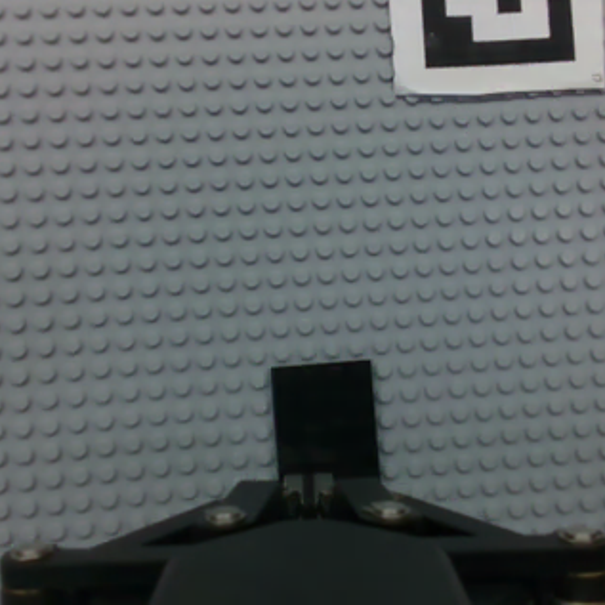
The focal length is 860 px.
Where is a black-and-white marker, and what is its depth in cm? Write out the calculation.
Pixel: (497, 2)
Endpoints: (390, 6), (602, 6)
Size in the image = 602 - 390 = 212 px
Actual size: about 7.1 cm
Depth = focal length * actual size / size in the image = 860 * 7.1 / 212 = 28.8 cm
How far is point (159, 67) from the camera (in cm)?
27.1
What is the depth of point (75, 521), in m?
0.264
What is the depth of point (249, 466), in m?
0.271
